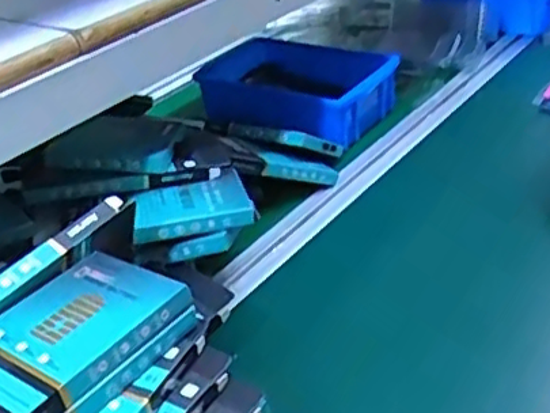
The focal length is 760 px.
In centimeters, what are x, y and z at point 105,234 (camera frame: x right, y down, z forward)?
(-11.0, 1.8, 49.8)

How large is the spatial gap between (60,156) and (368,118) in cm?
38.1

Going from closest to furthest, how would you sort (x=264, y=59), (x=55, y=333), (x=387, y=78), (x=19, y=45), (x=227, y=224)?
1. (x=55, y=333)
2. (x=19, y=45)
3. (x=227, y=224)
4. (x=387, y=78)
5. (x=264, y=59)

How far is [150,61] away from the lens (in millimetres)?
1286

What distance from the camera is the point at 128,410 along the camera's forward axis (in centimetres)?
38.1

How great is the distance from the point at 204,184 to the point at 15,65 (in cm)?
17.4

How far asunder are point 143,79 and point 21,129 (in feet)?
0.71

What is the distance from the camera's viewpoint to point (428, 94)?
0.87 metres

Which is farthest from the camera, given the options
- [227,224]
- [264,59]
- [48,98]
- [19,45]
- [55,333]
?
[48,98]

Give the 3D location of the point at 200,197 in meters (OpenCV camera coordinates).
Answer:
(-0.054, -0.006, 0.552)

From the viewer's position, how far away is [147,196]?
1.808 ft

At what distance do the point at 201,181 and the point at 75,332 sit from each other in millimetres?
208

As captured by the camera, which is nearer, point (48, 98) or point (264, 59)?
point (264, 59)

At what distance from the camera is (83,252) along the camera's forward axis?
1.498 ft

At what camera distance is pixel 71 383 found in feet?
1.20

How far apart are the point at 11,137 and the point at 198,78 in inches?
19.19

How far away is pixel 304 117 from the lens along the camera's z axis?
781 millimetres

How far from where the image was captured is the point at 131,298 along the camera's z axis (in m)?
0.41

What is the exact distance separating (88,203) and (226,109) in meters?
0.33

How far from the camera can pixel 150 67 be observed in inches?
50.77

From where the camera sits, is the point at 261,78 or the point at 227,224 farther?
the point at 261,78

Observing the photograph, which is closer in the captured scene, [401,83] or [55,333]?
[55,333]

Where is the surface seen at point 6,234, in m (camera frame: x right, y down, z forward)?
(-0.175, 0.018, 0.502)
